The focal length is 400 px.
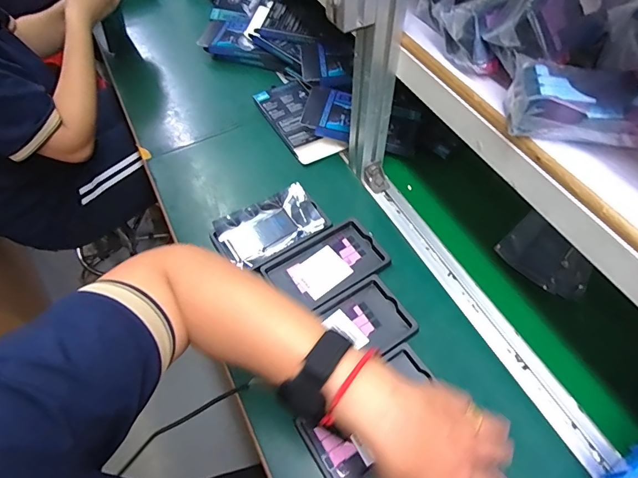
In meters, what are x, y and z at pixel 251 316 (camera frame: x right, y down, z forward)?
(-0.056, 0.064, 0.329)

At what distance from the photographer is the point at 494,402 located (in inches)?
18.08

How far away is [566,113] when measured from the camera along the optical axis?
1.071 feet

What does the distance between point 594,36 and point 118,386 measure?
48.4cm

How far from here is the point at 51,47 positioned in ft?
2.972

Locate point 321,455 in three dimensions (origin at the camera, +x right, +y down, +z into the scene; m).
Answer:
(0.003, 0.232, 0.425)

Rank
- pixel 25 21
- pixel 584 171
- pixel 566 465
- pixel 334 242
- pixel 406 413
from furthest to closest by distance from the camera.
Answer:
pixel 25 21 → pixel 334 242 → pixel 566 465 → pixel 584 171 → pixel 406 413

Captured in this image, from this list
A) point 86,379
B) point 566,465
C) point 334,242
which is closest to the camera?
point 86,379

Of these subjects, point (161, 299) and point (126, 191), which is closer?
point (161, 299)

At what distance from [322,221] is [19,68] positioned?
545 millimetres

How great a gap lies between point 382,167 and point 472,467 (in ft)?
1.437

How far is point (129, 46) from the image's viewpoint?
31.84 inches

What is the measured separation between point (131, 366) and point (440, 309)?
38.0 cm

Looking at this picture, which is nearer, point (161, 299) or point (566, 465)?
point (161, 299)

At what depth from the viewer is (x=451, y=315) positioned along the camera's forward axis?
1.690ft

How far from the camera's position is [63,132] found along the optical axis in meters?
0.675

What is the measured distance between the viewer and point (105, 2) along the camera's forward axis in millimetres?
698

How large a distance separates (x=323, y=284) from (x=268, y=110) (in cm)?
34.8

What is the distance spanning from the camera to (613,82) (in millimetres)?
331

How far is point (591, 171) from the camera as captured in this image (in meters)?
0.342

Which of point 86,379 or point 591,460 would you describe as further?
point 591,460

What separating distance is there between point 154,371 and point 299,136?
474 millimetres

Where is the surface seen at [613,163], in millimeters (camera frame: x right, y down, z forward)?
(255, -65, 344)
